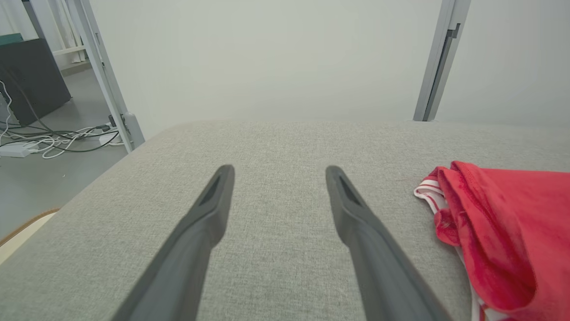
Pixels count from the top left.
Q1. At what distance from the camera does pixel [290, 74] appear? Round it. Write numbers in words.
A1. seventy-one centimetres

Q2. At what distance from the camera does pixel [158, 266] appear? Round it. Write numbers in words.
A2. six centimetres

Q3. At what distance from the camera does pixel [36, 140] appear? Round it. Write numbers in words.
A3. one hundred thirty-three centimetres

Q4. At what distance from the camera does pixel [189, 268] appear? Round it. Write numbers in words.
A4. six centimetres

